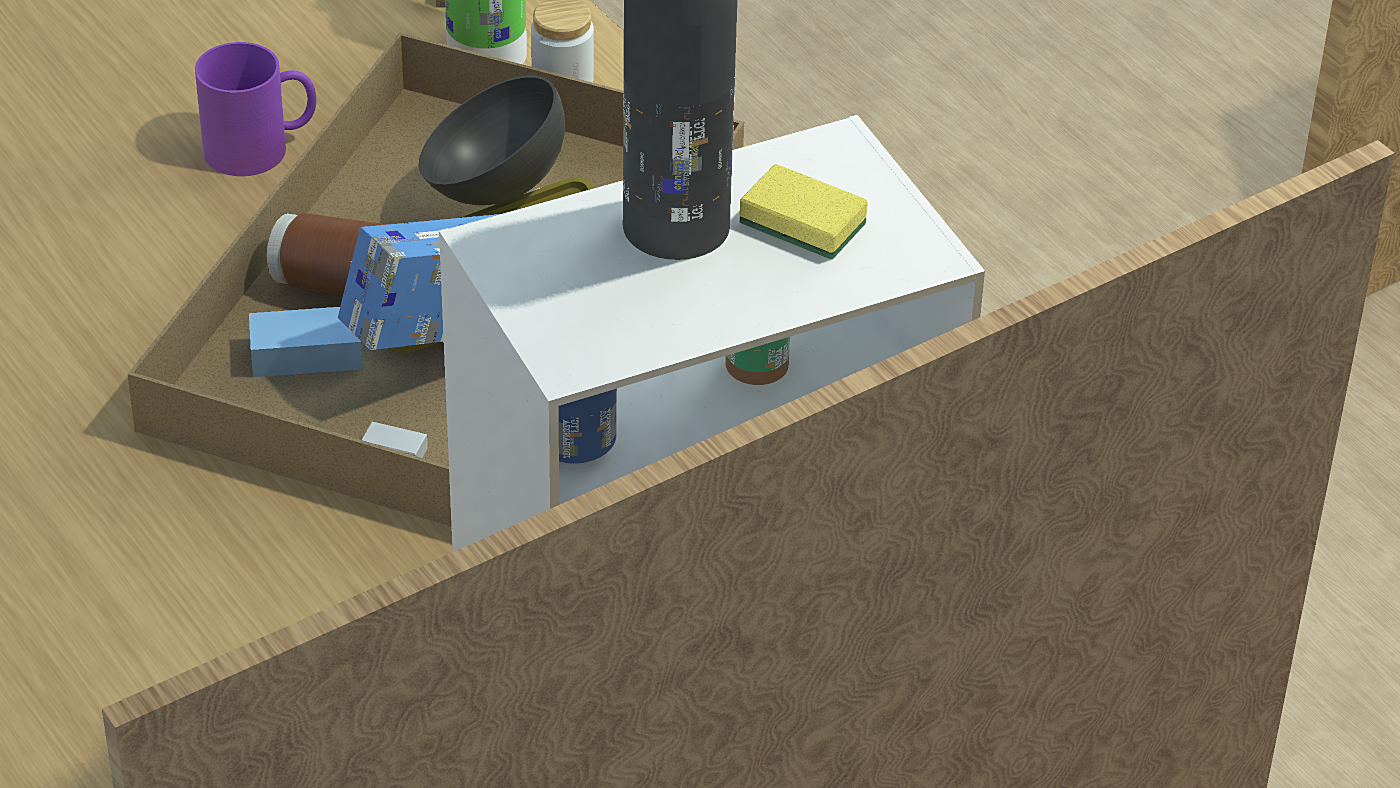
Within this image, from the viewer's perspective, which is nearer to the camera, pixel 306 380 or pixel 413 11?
pixel 306 380

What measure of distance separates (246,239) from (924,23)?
185.2 cm

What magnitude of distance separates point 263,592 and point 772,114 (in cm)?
189.7

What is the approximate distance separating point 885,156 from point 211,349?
0.842 m

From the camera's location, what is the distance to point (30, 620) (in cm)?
306.3

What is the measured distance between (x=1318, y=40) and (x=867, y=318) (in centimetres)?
226.9

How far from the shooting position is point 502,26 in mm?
3644

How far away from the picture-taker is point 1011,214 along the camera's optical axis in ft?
15.317

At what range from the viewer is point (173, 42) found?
3.722 m

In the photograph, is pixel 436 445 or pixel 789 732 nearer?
pixel 789 732

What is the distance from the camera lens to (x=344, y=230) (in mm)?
3345

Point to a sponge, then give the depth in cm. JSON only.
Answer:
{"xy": [803, 211], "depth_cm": 272.1}

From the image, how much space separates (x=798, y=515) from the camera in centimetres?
252.0

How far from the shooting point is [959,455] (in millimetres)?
2596

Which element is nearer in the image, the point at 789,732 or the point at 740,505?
the point at 740,505

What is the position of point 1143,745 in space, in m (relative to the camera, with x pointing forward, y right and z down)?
(3.033, 0.402, 0.318)

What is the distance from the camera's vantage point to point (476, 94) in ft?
11.432

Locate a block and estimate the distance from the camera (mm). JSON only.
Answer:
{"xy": [302, 343], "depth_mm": 3294}

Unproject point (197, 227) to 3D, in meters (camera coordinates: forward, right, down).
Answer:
(3.485, -0.523, -0.173)
